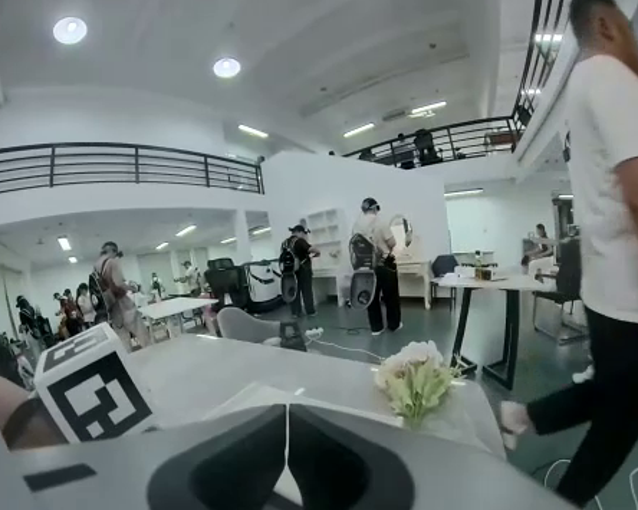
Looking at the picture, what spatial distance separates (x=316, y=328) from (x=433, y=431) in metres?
2.828

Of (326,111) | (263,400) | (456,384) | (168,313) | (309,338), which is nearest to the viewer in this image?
(263,400)

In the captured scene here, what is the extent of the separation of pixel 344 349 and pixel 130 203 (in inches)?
162.92

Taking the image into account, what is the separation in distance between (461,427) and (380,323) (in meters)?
2.475

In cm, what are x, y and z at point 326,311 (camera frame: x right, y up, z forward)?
(15.8, -101.0, 385.7)

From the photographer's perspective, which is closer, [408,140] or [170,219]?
[170,219]

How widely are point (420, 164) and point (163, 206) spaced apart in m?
5.960

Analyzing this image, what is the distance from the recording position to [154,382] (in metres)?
0.441

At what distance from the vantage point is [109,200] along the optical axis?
105.55 inches

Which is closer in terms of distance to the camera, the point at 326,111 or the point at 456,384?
the point at 456,384

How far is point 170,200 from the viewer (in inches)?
140.86

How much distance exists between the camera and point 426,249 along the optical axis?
12.348 ft

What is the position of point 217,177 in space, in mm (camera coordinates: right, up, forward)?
(-2286, 1882, 4688)

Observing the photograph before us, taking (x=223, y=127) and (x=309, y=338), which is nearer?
(x=309, y=338)

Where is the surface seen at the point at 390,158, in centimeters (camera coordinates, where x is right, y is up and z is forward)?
(189.1, 255.9, 564.4)

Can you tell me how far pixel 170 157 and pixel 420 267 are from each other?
5.110 meters

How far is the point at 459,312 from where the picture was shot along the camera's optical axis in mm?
2946

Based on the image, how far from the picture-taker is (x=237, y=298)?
293.5 centimetres

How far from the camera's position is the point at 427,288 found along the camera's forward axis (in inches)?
131.93

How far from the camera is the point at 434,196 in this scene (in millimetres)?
3704

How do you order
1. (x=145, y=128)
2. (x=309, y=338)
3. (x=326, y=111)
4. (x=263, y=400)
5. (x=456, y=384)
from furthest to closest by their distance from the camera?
(x=326, y=111)
(x=145, y=128)
(x=309, y=338)
(x=456, y=384)
(x=263, y=400)

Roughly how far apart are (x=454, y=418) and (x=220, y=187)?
5179 mm

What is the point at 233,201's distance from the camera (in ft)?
15.558
